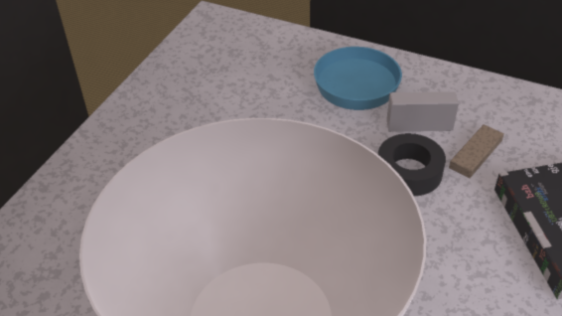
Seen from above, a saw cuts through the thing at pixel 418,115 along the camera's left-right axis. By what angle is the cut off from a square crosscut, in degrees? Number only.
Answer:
90
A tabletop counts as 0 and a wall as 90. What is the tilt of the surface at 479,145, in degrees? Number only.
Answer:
0
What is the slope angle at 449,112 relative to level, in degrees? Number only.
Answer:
90
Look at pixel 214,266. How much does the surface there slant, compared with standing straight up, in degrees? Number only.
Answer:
40
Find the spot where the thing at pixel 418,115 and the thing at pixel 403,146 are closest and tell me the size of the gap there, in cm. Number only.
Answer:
2.3
